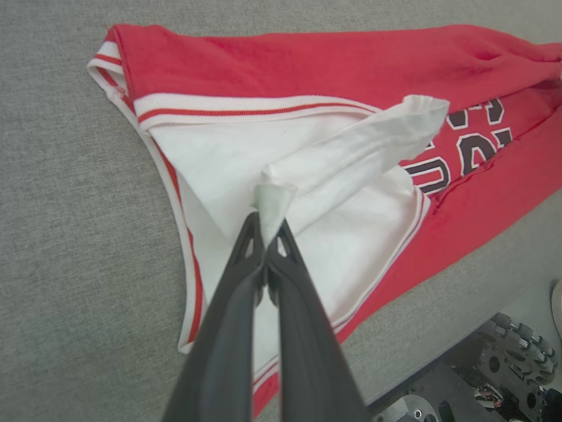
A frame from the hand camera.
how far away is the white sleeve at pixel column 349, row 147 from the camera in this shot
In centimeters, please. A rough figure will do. Approx. 14 cm
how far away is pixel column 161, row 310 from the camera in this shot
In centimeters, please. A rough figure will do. Approx. 14 cm
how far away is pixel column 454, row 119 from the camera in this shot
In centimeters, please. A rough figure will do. Approx. 23 cm
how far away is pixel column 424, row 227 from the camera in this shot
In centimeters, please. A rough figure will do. Approx. 20 cm
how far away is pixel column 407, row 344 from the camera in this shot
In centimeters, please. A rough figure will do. Approx. 20 cm
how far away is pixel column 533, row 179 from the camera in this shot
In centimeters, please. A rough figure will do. Approx. 26 cm
